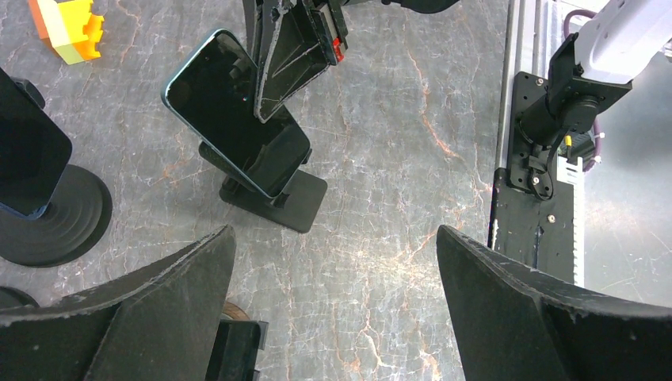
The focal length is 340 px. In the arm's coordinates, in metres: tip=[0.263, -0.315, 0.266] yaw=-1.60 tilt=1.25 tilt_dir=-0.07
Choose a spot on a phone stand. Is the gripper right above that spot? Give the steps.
Phone stand: at (289, 202)
Where the gripper would land: (312, 289)
Error right in the image ~ -0.029 m
Error up in the image ~ 0.100 m
Image right, in the arm's axes = (cos(yaw), sin(yaw)) = (cos(-1.60), sin(-1.60)) = (-0.029, -1.000)
Image up, in the arm's axes = (-sin(yaw), cos(yaw)) = (1.000, -0.029)
Move = error right * image right + error up * image up = -0.029 * (-0.029, -1.000) + 0.100 * (1.000, -0.029) = (0.101, 0.026) m
Target = tip + move = (0.263, -0.315) + (0.101, 0.026) = (0.364, -0.289) m
Distance to move = sqrt(0.101**2 + 0.026**2) = 0.104 m
Lined up (within 0.02 m)? 0.104 >= 0.02, so no
